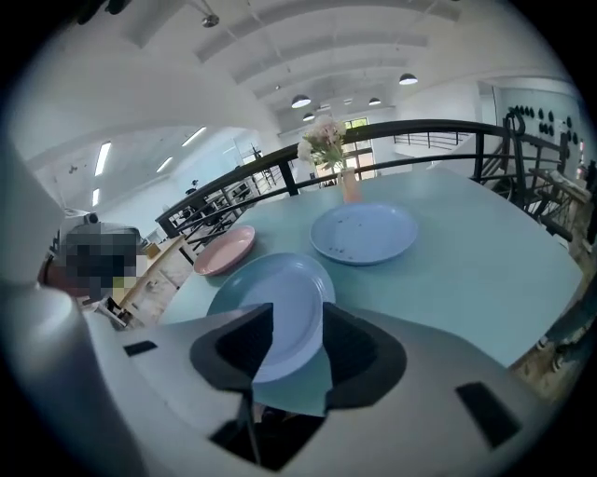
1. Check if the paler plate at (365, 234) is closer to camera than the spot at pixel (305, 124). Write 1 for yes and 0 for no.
1
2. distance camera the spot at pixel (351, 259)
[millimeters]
~275 mm
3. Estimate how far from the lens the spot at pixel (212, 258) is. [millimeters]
~479 mm
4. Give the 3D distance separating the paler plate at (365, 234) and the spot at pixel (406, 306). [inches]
~7.4 in
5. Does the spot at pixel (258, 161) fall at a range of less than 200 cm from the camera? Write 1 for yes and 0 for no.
1
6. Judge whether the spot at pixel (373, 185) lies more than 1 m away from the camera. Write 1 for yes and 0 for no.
0
